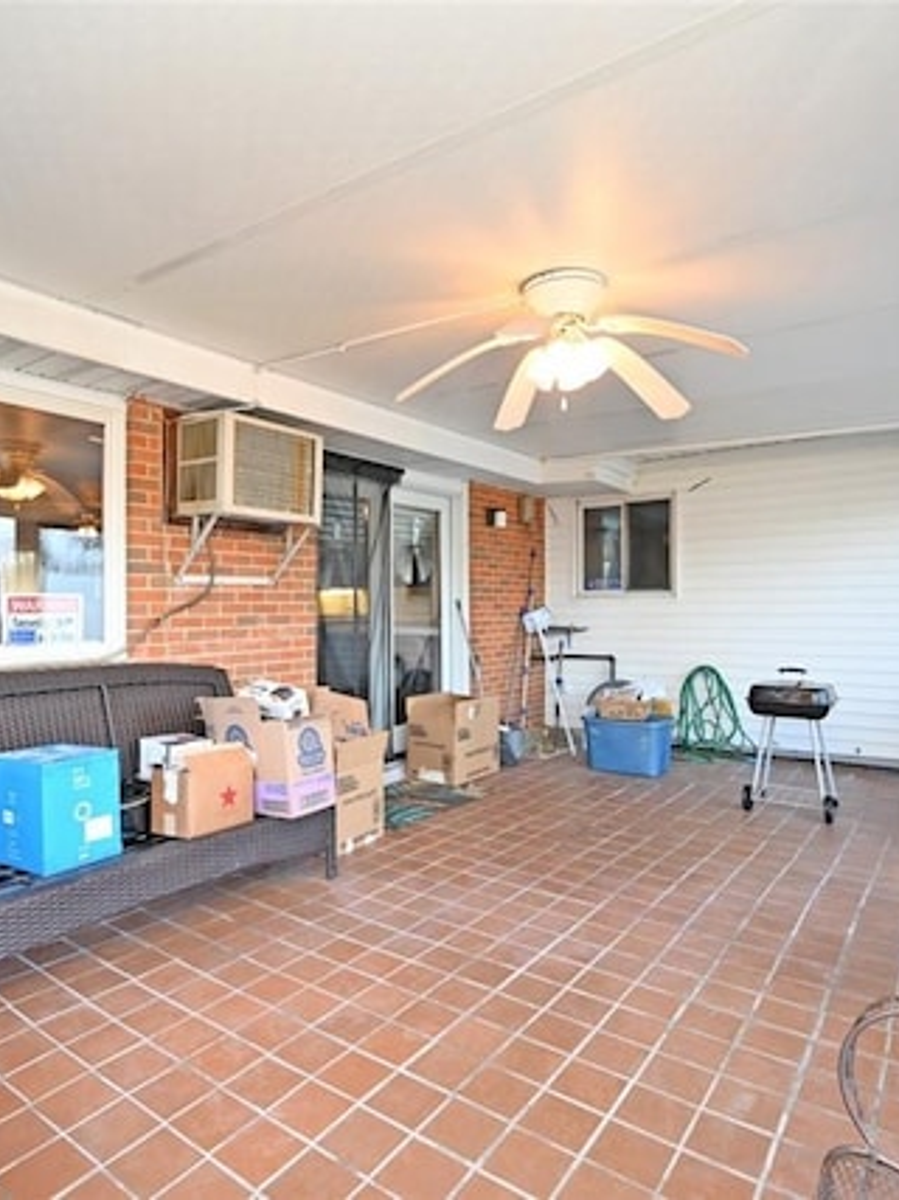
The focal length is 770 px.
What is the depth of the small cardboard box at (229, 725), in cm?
336.3
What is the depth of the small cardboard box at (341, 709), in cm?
400.8
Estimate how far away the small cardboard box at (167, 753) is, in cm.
317.2
